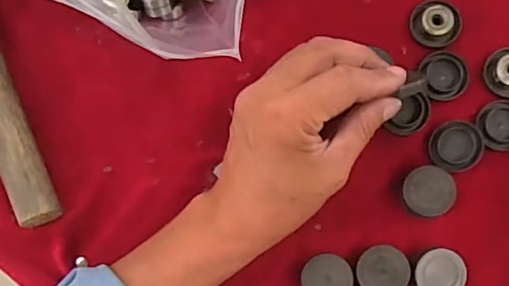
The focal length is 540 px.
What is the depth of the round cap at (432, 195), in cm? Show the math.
Endpoints: (401, 191), (456, 191)
Actual size ~ 3.6 cm
Size in the image = 456 - 401 = 55 px
Depth = focal length * actual size / size in the image = 540 * 3.6 / 55 = 35.3 cm
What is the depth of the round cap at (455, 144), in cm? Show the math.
Endpoints: (427, 147), (484, 147)
Actual size ~ 3.8 cm
Size in the image = 484 - 427 = 57 px
Depth = focal length * actual size / size in the image = 540 * 3.8 / 57 = 36.0 cm
